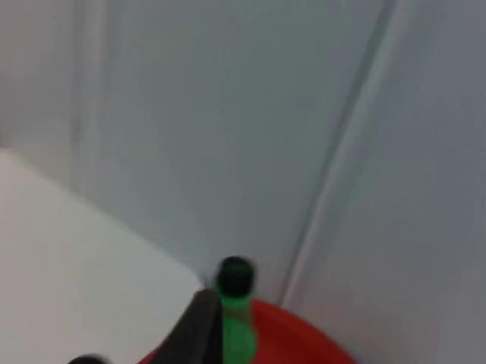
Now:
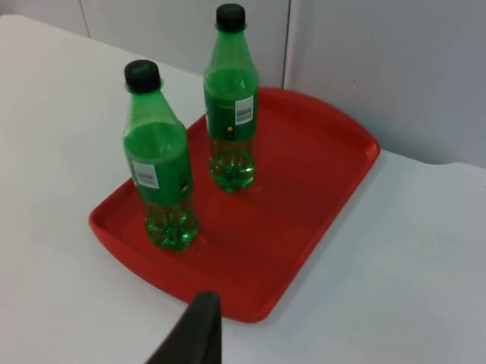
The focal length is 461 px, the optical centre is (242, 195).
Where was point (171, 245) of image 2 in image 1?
out of view
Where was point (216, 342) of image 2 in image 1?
on the gripper
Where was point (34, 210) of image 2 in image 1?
out of view
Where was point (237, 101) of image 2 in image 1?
out of view
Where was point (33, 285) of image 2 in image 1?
out of view
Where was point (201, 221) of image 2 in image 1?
out of view
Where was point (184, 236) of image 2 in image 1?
out of view
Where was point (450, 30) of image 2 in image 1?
out of view
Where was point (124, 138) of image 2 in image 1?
out of view
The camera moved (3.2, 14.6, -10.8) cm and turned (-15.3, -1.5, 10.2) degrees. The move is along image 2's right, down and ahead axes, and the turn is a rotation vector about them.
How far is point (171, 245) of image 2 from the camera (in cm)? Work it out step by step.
Match in image 1: out of view, so can't triangulate
Depth by eye ≈ 54.3 cm
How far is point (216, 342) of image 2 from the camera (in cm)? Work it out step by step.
Match in image 1: it moves with the camera, so can't triangulate
Depth by eye ≈ 9.0 cm
